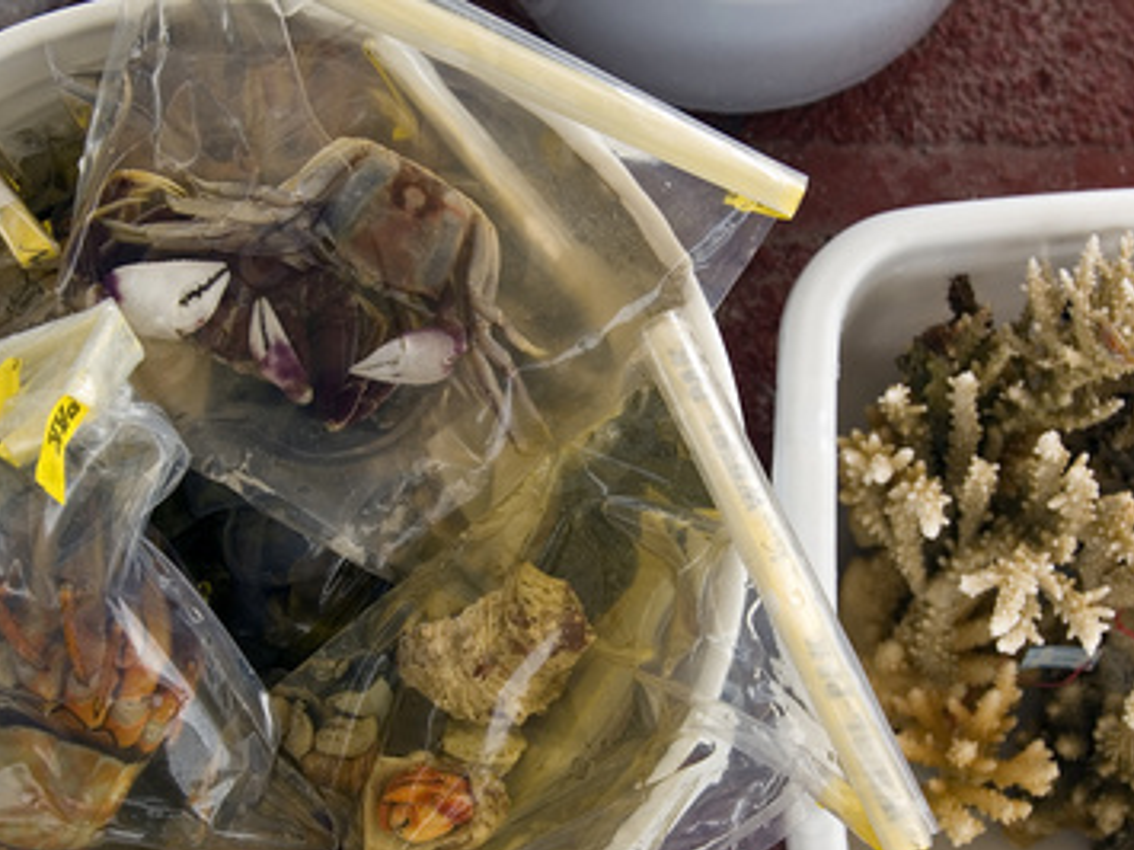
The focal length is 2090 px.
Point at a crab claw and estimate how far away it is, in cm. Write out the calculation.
Pixel: (167, 295)
Endpoints: (116, 301), (225, 289)
Size in the image = √((225 − 116)² + (301 − 289)²) = 110 px
True size ≈ 3.4 cm
Distance = focal length × true size ÷ size in the image = 2090 × 3.4 ÷ 110 = 64.6 cm
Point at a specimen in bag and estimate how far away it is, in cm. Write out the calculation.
Pixel: (317, 276)
Endpoints: (97, 238), (528, 346)
Size in the image = √((528 − 97)² + (346 − 238)²) = 444 px
True size ≈ 14.2 cm
Distance = focal length × true size ÷ size in the image = 2090 × 14.2 ÷ 444 = 66.8 cm
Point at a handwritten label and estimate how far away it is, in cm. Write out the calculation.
Pixel: (59, 445)
Endpoints: (49, 493), (68, 394)
Size in the image = √((68 − 49)² + (493 − 394)²) = 101 px
True size ≈ 3.0 cm
Distance = focal length × true size ÷ size in the image = 2090 × 3.0 ÷ 101 = 62.1 cm
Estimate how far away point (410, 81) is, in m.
0.672
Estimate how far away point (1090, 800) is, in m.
0.864
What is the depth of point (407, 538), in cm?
70.7
